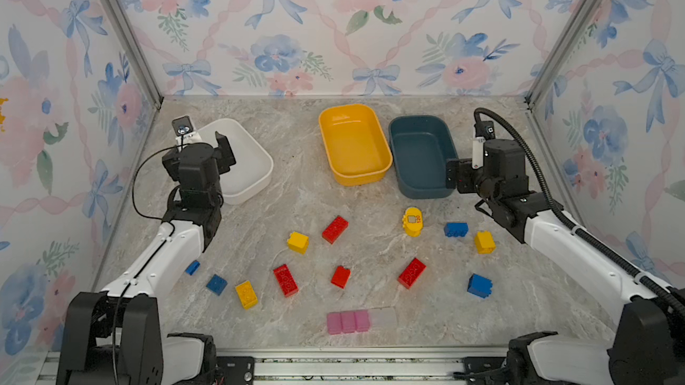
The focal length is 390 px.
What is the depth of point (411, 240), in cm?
93.9
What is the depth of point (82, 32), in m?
0.907
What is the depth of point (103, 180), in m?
0.982
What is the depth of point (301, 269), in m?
0.895
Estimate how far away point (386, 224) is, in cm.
96.3
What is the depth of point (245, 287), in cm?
84.9
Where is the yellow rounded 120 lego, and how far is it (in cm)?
(413, 216), 94.5 cm
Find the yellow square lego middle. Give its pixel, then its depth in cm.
(297, 242), 90.9 cm
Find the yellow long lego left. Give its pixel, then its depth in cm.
(245, 289), 84.8 cm
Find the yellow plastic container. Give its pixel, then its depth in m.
(354, 141), 1.167 m
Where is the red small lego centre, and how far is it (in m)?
(341, 275), 0.881 m
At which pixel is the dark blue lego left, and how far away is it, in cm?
(217, 284), 85.8 cm
